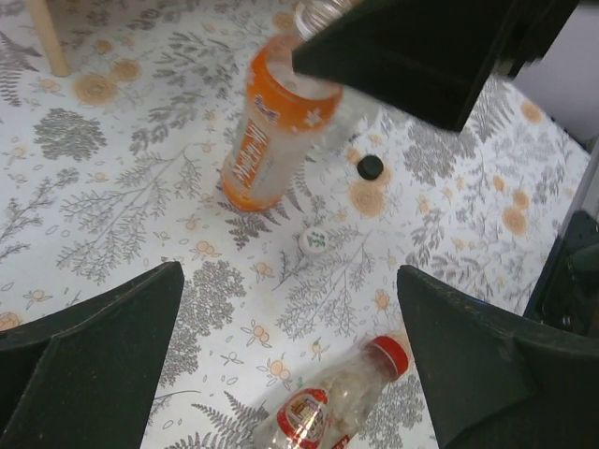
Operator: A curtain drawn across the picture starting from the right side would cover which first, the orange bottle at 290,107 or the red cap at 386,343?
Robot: the red cap
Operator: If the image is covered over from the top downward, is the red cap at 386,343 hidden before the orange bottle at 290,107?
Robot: no
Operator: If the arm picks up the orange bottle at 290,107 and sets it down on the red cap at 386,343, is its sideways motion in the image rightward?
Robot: yes
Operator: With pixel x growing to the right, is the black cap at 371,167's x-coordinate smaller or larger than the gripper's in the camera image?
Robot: larger
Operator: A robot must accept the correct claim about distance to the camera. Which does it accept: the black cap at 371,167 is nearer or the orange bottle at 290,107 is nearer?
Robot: the orange bottle is nearer
